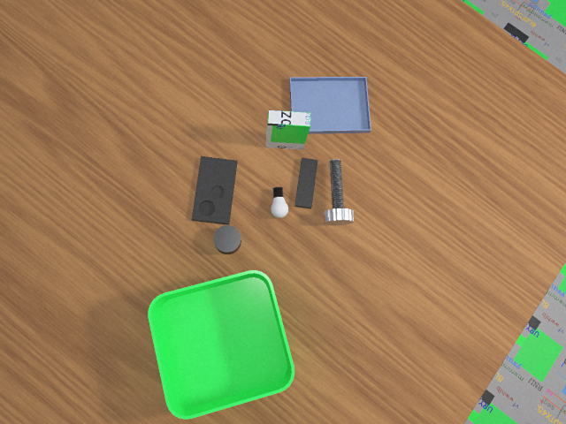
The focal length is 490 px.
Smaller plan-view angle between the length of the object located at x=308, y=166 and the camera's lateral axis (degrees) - 82°
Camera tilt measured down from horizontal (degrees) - 77°
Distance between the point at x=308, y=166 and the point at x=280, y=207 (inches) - 4 inches
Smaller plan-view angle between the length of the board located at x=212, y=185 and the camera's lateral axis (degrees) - 84°
